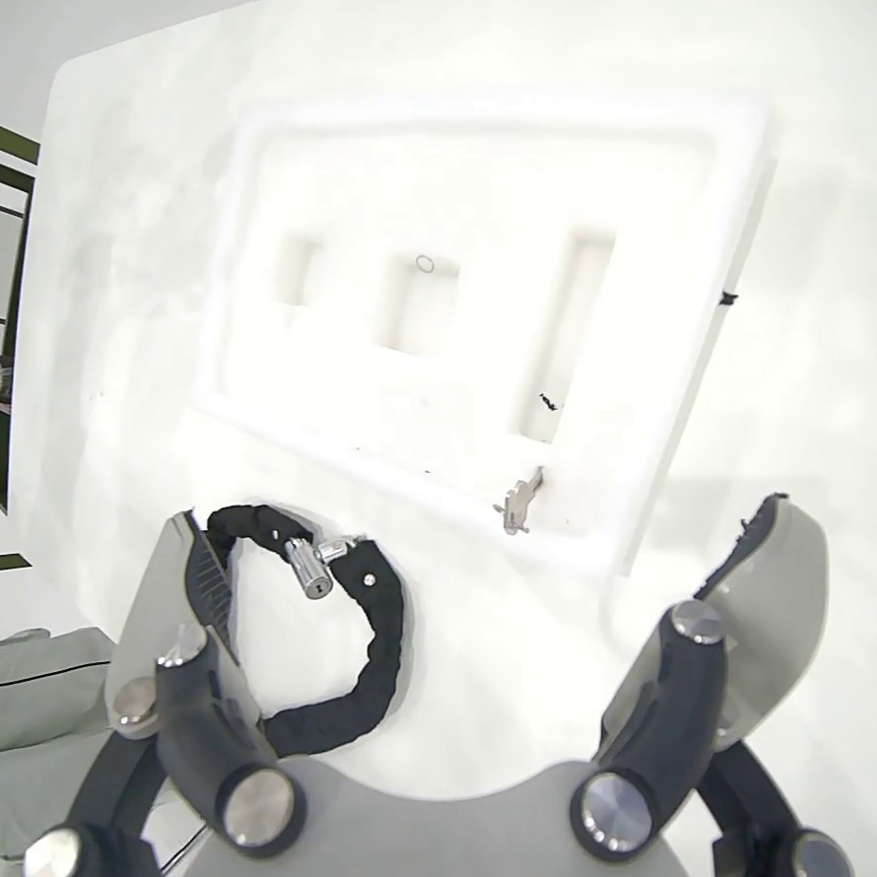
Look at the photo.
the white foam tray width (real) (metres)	0.217
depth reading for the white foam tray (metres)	0.259
